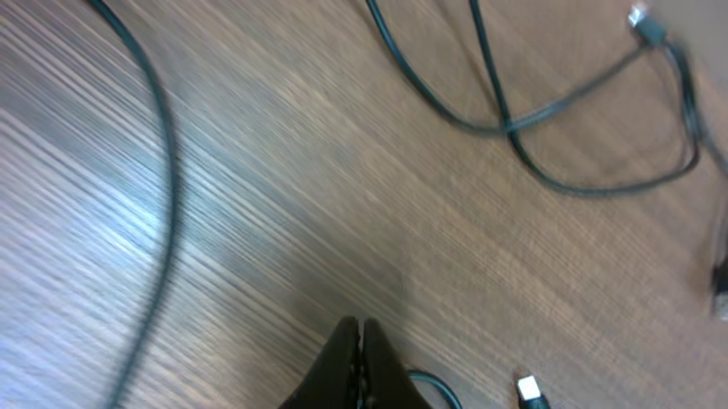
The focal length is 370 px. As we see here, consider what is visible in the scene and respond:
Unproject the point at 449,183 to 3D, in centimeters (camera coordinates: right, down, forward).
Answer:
(3.7, -1.0, 16.2)

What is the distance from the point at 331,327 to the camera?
0.450 feet

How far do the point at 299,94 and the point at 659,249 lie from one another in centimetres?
20.5

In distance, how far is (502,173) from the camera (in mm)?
172

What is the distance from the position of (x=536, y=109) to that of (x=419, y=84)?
6.6 centimetres

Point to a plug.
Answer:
[526, 390]

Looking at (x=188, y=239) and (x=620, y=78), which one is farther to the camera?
(x=620, y=78)

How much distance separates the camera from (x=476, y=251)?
16.2 centimetres

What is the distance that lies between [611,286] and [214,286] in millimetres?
186

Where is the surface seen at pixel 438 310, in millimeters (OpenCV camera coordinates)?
(30, 43, 152)

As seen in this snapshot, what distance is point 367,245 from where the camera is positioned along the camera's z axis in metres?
0.146

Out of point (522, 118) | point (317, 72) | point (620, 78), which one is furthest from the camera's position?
point (620, 78)

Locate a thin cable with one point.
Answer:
[441, 390]

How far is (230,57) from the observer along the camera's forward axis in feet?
0.455

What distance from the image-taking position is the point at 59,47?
12.1cm

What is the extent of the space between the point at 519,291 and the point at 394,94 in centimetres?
10.4

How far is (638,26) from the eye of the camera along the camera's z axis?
8.51 inches

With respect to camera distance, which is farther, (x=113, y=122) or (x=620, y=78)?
(x=620, y=78)

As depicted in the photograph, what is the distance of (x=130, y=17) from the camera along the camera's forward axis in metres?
0.129
